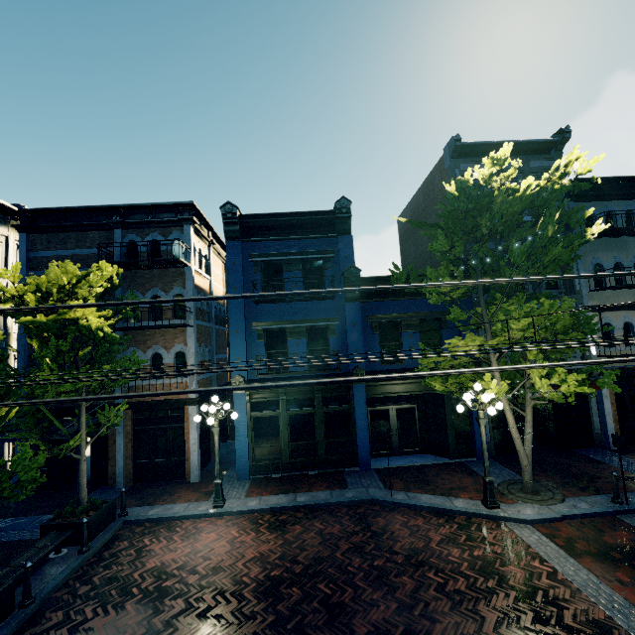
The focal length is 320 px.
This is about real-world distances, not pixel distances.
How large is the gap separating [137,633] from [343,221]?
44.8 feet

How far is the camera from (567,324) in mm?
9648

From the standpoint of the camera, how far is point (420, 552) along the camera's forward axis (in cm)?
801

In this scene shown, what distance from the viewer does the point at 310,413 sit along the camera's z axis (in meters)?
13.5

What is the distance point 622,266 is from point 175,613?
21126 mm

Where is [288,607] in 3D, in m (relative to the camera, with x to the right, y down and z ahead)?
(-0.60, 5.99, 6.56)

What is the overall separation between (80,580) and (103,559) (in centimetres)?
80

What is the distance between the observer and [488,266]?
37.8 feet

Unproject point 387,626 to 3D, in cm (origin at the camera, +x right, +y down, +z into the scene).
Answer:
(131, 581, 597)

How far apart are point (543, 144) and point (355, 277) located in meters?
11.2

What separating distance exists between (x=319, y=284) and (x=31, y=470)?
425 inches

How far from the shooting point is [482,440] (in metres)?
9.80

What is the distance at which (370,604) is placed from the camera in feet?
21.3

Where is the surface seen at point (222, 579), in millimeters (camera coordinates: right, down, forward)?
(-2235, 6190, 7488)

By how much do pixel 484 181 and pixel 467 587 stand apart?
437 inches

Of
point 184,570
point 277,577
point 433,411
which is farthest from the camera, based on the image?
point 433,411

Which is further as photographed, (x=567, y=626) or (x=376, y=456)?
(x=376, y=456)

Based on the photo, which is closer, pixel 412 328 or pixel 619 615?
pixel 619 615

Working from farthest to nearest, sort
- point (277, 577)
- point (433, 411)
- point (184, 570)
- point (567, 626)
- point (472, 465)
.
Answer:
point (433, 411) → point (472, 465) → point (184, 570) → point (277, 577) → point (567, 626)

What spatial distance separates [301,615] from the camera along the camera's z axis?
6.34m

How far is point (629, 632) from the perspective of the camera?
5527 millimetres

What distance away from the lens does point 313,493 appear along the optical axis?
1130 centimetres

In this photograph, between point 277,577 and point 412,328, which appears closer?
point 277,577
